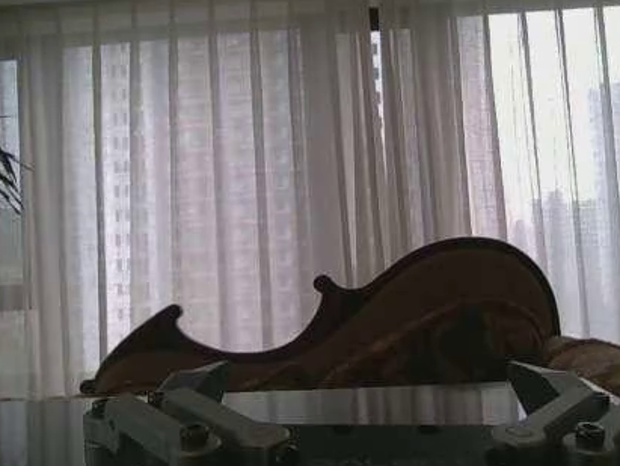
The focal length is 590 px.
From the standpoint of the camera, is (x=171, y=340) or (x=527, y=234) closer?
(x=171, y=340)

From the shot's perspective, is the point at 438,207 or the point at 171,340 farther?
the point at 438,207

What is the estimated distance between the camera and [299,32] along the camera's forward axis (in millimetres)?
2802

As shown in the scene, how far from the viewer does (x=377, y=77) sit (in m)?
2.765

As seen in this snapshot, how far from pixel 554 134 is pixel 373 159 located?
0.839m

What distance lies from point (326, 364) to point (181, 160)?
4.340 feet

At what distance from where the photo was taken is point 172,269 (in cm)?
277.1

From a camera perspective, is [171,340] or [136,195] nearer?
[171,340]

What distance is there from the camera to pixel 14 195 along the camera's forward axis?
2.612m

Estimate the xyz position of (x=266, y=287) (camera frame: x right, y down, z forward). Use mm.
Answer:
(-196, 248, 2720)

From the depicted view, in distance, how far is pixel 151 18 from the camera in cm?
288.2

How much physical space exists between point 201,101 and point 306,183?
0.638 meters

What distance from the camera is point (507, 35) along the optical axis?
2716 millimetres

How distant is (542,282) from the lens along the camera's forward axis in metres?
2.016

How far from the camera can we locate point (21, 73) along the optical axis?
115.58 inches

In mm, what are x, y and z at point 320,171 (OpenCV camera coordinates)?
(52, -287, 2740)

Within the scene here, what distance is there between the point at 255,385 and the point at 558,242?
1.550 m

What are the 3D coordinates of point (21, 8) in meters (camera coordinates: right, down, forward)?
(-1.398, -1.096, 2.939)

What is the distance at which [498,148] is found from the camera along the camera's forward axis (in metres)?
2.679

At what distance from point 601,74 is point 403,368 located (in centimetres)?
178.7

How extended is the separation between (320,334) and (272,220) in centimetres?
80.2
